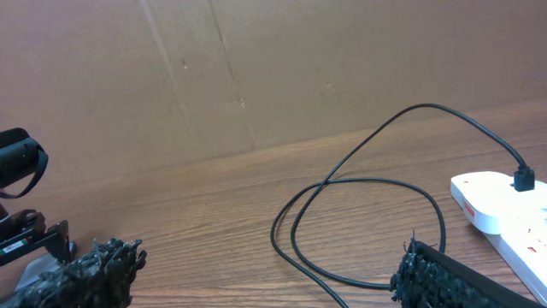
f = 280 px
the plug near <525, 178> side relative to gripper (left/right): right
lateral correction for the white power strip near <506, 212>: right
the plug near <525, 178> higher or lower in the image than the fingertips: higher
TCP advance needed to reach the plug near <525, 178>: 0.153 m
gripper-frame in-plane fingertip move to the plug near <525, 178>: 0.235 m to the right / 0.057 m down
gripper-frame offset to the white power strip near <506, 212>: 0.219 m to the right / 0.086 m down / 0.140 m forward
